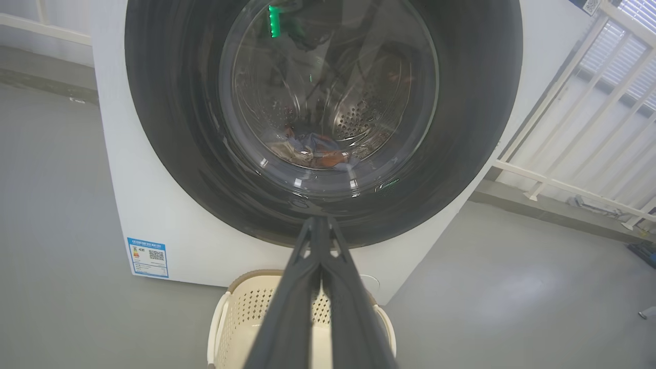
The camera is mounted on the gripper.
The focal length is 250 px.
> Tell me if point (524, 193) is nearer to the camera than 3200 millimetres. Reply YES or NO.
YES
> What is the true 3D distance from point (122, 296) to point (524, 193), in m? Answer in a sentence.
The real-world distance between point (122, 296) and point (524, 193) is approximately 1.889 metres.
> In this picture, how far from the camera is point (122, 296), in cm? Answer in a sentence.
From the viewpoint of this photo, point (122, 296) is 47.0 centimetres away.
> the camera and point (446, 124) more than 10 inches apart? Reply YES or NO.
YES
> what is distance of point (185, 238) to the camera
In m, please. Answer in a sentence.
Point (185, 238) is at a depth of 0.450 metres.
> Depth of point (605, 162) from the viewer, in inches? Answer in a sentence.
The camera is separated from point (605, 162) by 55.2 inches.
